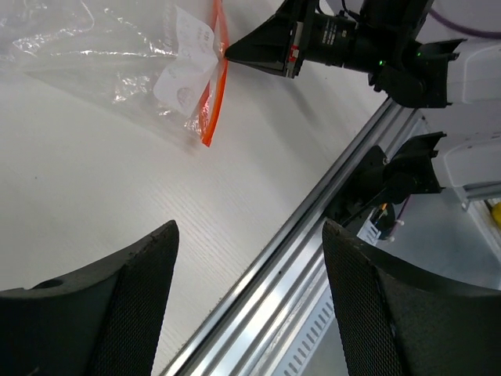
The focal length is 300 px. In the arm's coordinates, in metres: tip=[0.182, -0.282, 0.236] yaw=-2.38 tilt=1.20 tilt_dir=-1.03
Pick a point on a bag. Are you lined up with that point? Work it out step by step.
Bag: pixel (95, 56)
Going straight down, the gripper lands at: (149, 248)
Error right in the image ≈ -0.080 m
Error up in the image ≈ 0.219 m
Image right, in the arm's axes = (cos(yaw), sin(yaw)) = (cos(-2.38), sin(-2.38)) = (-0.724, -0.690)
Image up, in the arm's axes = (-sin(yaw), cos(yaw)) = (0.690, -0.724)
Move = error right × image right + error up × image up = -0.080 × (-0.724, -0.690) + 0.219 × (0.690, -0.724) = (0.209, -0.103) m
Goal = tip + move = (0.182, -0.282) + (0.209, -0.103) = (0.391, -0.385) m
Length of the move = √(0.209² + (-0.103)²) = 0.233 m
Lined up (within 0.02 m)? 0.233 ≥ 0.02, so no
